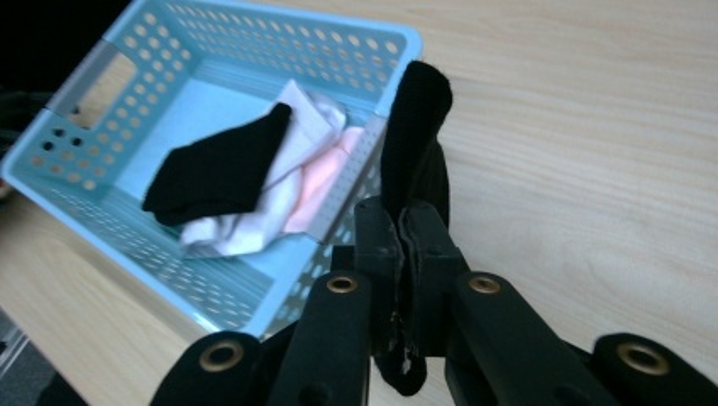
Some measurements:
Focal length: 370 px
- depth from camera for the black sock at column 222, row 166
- 29.2 centimetres.
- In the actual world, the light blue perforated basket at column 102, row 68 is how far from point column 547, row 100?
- 38.1 centimetres.
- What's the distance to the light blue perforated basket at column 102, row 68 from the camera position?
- 33.1 centimetres.
